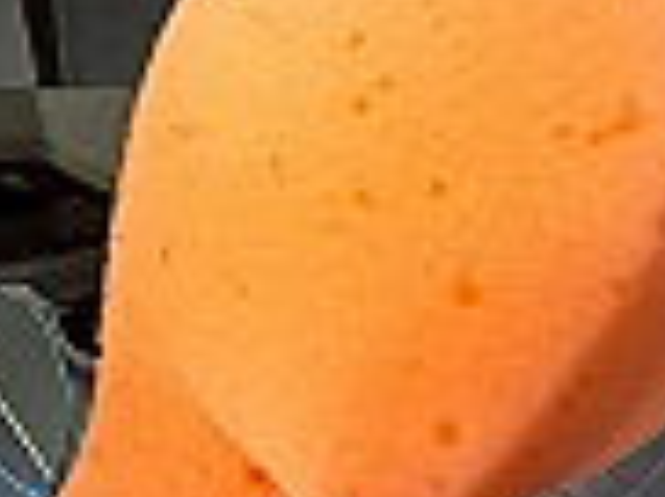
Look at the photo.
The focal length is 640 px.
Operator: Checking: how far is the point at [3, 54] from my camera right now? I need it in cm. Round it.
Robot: Looks like 49 cm.
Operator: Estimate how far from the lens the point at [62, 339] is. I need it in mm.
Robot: It's 473 mm away.
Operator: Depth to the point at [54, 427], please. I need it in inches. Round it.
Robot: Around 20 in.
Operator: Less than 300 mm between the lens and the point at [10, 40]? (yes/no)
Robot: No
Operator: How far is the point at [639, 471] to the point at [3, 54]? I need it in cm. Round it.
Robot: I'd say 69 cm.
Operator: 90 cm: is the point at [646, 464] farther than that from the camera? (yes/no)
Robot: No
